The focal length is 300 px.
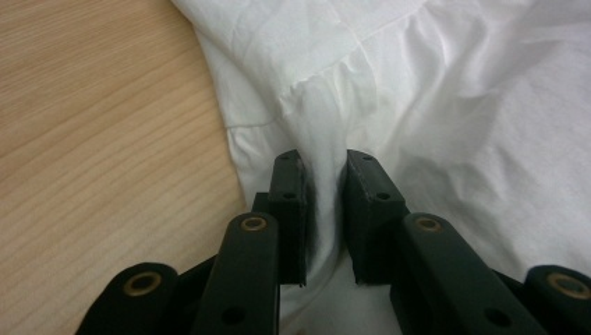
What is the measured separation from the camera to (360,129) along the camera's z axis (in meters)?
0.127

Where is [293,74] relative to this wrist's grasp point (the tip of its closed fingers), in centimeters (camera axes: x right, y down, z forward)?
(-1.0, -4.3, 0.3)

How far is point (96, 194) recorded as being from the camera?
116mm

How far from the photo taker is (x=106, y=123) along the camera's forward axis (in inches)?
5.14

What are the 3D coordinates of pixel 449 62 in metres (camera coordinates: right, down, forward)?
(0.083, -0.057, 0.162)

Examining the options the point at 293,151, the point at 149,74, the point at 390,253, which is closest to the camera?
the point at 390,253

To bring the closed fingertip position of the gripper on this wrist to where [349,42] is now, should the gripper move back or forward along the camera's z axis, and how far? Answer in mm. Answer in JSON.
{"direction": "forward", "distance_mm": 36}

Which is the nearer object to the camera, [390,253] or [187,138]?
[390,253]

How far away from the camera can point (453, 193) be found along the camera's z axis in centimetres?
11.3

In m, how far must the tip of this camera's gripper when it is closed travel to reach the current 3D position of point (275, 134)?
0.027

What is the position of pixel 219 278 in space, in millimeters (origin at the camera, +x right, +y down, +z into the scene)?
(-14, 21, 56)

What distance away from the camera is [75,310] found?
0.098 m

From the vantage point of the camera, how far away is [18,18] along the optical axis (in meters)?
0.159

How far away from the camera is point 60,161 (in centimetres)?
12.2

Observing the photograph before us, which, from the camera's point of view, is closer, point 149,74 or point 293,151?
point 293,151

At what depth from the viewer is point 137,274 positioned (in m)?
0.060

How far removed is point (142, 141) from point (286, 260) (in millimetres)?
85

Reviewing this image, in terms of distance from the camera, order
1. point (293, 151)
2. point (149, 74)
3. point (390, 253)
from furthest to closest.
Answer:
point (149, 74) > point (293, 151) > point (390, 253)

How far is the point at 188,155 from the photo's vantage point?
0.124 metres

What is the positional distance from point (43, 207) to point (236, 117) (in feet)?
0.262

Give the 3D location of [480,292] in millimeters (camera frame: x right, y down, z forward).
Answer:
(32, 22, 52)

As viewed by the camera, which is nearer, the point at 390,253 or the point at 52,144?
the point at 390,253

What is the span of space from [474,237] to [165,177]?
11.7 centimetres

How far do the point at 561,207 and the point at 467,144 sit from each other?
0.038 m

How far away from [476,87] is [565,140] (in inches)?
1.73

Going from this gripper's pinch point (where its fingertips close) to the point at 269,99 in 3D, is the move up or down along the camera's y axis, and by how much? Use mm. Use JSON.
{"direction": "up", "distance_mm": 33}

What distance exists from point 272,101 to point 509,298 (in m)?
0.090
